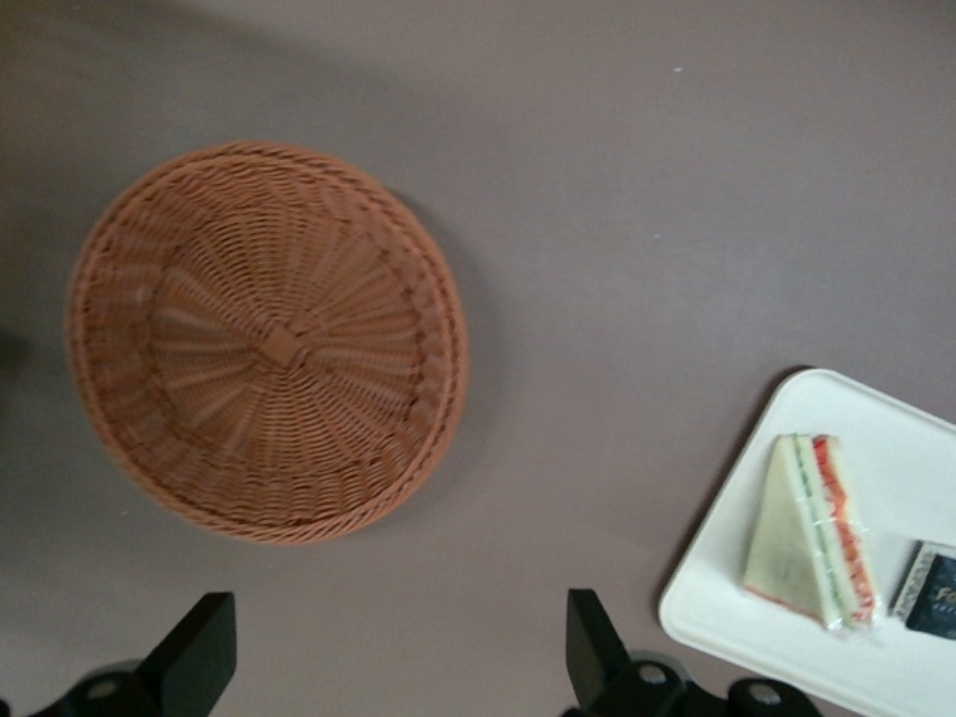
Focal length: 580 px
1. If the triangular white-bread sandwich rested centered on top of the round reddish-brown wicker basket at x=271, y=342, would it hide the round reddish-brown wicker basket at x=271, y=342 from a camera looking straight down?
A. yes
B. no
B. no
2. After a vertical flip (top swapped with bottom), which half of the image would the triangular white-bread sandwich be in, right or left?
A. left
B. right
B. right
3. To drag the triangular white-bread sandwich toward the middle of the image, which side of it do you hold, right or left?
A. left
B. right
A. left
